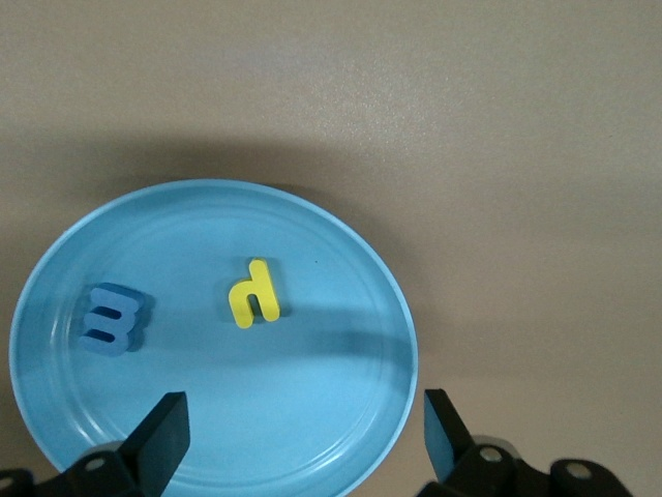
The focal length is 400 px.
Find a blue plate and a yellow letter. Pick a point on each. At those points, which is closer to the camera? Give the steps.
Blue plate: at (300, 398), depth ~ 22.8 cm
Yellow letter: at (259, 285), depth ~ 20.3 cm
Comparison: 20.3 < 22.8
Answer: yellow letter
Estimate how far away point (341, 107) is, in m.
0.193
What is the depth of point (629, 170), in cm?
21.2
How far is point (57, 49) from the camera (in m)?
0.176
